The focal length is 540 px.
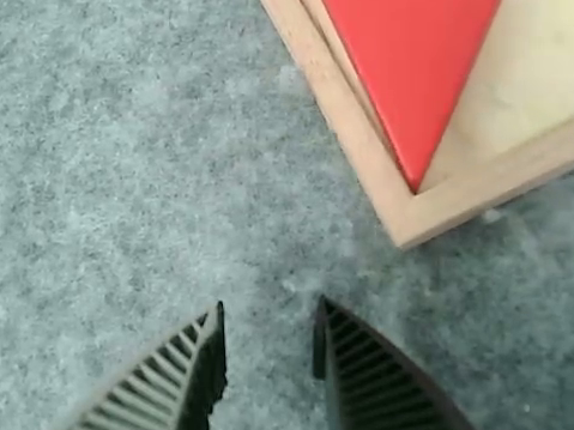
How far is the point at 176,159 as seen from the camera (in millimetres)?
164

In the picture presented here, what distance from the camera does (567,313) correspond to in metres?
0.126

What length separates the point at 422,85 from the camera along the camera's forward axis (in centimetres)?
14.1

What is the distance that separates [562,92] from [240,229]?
9.1cm

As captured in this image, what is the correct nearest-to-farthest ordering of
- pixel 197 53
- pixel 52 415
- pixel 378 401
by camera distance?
pixel 378 401 → pixel 52 415 → pixel 197 53

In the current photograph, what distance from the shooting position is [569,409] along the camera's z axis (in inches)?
4.72

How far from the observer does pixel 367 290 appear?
138 mm

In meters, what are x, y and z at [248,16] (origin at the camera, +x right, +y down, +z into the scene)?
(-0.012, -0.063, 0.173)

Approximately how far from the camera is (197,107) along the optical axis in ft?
0.551

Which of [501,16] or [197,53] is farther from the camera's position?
[197,53]

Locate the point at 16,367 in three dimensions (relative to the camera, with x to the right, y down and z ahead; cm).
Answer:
(-8.0, 4.5, 15.8)

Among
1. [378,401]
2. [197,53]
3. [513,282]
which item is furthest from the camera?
[197,53]

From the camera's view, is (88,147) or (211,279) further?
(88,147)

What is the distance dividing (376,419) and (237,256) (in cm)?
7.4

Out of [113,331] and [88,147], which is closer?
[113,331]

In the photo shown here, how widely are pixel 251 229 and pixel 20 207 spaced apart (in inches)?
3.11

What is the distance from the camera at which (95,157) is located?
17.2 cm

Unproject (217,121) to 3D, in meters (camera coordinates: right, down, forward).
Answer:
(-0.021, -0.028, 0.165)

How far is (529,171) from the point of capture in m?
0.131

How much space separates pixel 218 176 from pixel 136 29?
64 mm

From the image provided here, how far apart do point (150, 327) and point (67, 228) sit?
4.4 centimetres

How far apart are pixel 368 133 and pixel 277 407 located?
7.4 cm

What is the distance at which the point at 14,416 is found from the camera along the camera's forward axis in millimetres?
153
